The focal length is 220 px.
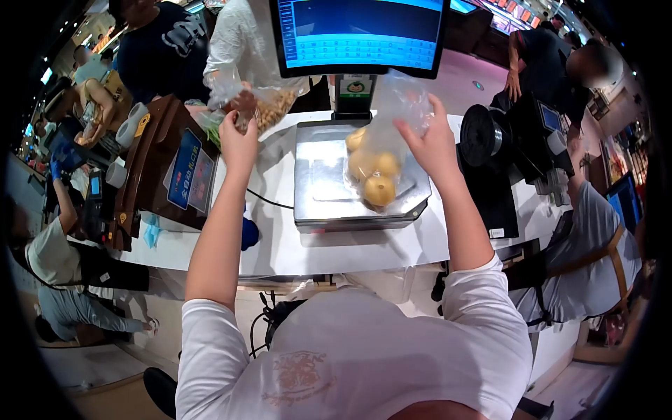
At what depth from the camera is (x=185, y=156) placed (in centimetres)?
51.5

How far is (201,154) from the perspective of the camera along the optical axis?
1.999 ft

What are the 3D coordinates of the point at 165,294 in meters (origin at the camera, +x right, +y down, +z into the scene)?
(-1.048, 0.556, 0.939)

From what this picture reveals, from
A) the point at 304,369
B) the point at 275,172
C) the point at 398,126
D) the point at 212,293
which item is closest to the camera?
the point at 304,369

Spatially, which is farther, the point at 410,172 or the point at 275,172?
the point at 275,172

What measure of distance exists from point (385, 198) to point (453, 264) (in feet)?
0.677

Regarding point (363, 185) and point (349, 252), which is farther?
point (349, 252)

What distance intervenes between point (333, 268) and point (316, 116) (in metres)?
0.557

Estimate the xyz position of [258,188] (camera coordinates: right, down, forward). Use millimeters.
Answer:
(-261, -56, 704)

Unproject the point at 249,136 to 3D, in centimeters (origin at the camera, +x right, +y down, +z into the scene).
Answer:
(-16.0, -12.8, 37.1)

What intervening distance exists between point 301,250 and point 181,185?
417 millimetres

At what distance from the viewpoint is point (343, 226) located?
54.9 centimetres

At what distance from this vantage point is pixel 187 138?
514 millimetres

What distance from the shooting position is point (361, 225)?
1.798ft

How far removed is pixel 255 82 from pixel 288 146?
13.46 inches

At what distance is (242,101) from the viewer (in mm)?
467

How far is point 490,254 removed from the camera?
30.7 centimetres

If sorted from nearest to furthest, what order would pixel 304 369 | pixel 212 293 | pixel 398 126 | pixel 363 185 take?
pixel 304 369
pixel 212 293
pixel 398 126
pixel 363 185

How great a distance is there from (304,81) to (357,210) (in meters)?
0.639

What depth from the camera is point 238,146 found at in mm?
356

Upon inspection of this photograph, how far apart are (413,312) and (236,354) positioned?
4.593 feet

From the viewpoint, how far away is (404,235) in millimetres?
650
